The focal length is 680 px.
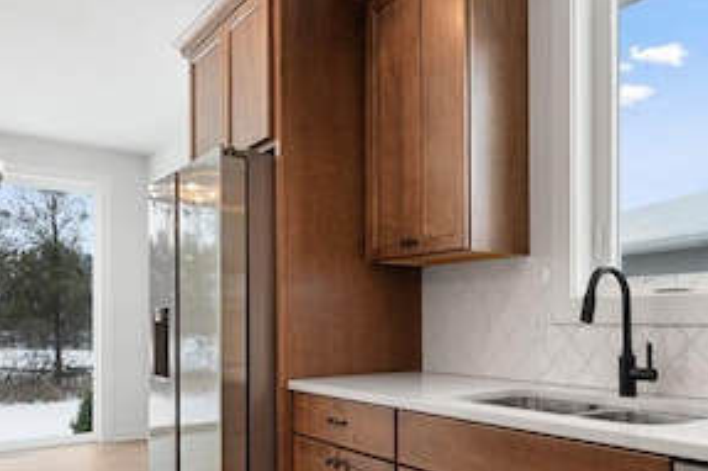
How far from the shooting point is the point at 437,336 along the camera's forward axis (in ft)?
9.70

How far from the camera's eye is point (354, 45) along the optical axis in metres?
3.01

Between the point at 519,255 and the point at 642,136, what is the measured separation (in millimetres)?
591

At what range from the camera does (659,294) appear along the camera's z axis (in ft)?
6.69

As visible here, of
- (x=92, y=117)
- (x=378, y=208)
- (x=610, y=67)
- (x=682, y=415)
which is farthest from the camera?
(x=92, y=117)

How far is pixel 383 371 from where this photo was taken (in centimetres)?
294

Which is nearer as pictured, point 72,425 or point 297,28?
point 297,28

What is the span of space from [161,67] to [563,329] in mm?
3317

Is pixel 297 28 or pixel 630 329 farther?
pixel 297 28

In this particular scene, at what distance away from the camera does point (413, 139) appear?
2.64 m

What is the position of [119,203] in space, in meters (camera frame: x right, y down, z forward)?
(-2.05, -0.24, 6.63)

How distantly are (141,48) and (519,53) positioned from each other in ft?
8.53

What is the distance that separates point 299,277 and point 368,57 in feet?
3.16

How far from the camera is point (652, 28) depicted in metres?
2.31

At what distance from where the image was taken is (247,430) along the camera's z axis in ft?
8.59

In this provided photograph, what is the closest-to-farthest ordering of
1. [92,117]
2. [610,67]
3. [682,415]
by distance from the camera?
[682,415], [610,67], [92,117]

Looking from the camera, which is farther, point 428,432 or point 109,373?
point 109,373

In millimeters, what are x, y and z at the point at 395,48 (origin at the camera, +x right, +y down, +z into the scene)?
(187, -715, 2787)

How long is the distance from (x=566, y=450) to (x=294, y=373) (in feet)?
4.71

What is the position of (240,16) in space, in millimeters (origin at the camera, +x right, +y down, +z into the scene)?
(-449, -910, 3158)

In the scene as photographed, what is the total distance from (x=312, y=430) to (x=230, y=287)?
2.04ft

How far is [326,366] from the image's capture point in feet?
9.19

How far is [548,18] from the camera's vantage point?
2.52m
